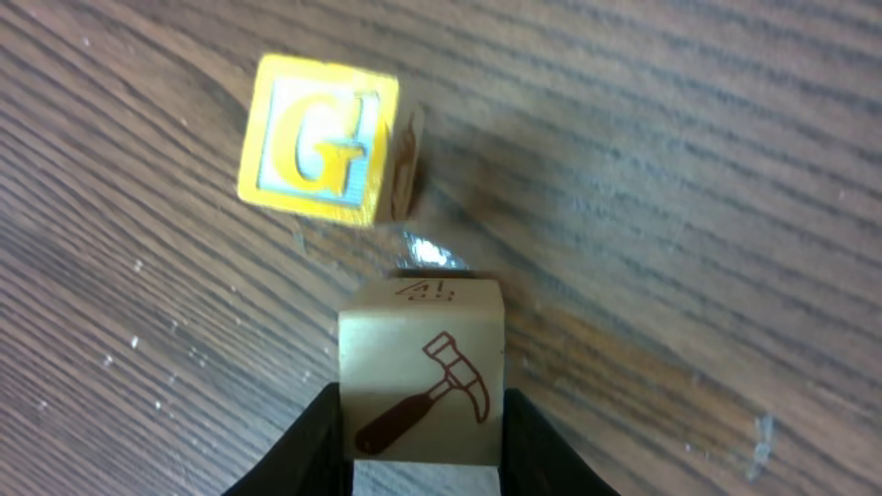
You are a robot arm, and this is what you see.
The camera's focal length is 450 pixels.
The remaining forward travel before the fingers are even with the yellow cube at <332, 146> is 15 mm.
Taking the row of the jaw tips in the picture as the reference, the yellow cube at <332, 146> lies above it.
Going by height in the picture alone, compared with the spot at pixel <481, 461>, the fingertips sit higher.
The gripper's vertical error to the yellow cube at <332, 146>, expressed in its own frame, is 53 mm up.
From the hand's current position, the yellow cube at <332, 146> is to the left.
